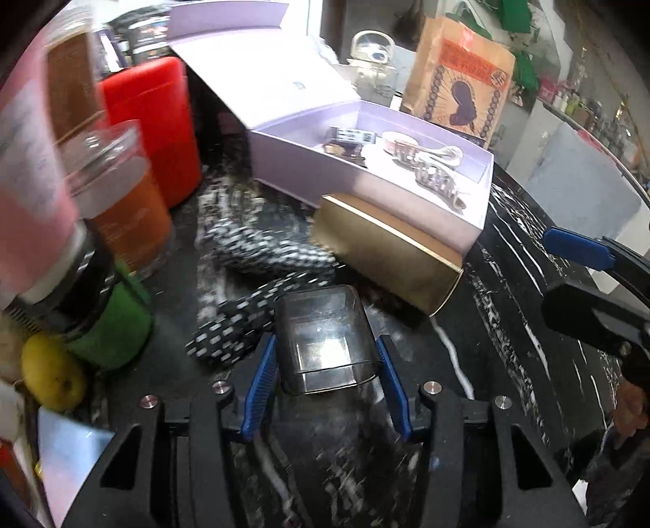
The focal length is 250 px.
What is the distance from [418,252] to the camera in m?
0.141

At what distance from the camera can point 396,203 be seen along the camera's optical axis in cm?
17.6

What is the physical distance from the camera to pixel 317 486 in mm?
99

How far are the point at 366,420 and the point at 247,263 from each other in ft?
0.403

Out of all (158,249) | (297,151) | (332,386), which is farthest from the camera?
(297,151)

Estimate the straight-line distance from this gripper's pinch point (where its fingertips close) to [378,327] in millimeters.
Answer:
48

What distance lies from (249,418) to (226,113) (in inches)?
15.72

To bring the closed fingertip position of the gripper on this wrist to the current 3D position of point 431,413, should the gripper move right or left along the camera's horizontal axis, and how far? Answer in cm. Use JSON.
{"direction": "right", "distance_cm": 3.5}

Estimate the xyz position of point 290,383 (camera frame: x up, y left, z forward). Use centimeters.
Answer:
(-4.6, 1.4, 9.9)

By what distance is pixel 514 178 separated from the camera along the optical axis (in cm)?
130.2

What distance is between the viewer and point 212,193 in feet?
0.776

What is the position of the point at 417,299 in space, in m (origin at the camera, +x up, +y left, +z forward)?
(-0.015, -0.059, 0.150)

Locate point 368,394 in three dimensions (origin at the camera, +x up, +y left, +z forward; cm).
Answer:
(-7.1, -2.6, 13.5)

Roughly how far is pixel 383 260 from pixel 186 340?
139 mm

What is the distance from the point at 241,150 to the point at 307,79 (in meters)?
0.138

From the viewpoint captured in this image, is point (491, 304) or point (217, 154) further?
point (217, 154)

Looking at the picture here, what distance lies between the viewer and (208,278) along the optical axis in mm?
174

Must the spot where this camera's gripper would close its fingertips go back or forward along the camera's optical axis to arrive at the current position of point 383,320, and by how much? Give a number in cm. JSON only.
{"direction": "forward", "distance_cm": 3.5}

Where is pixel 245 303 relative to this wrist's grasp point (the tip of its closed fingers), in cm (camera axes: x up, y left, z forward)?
(1.9, 4.5, 0.7)

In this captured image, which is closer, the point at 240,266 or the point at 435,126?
the point at 240,266

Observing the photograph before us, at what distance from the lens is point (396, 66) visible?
64.9cm

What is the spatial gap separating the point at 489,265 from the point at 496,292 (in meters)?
0.032

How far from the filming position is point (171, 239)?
0.604ft

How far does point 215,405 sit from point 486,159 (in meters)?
0.389

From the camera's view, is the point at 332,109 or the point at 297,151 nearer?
the point at 297,151

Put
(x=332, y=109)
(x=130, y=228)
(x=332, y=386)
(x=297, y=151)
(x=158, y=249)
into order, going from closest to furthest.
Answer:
(x=332, y=386), (x=130, y=228), (x=158, y=249), (x=297, y=151), (x=332, y=109)

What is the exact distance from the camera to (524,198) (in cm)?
31.9
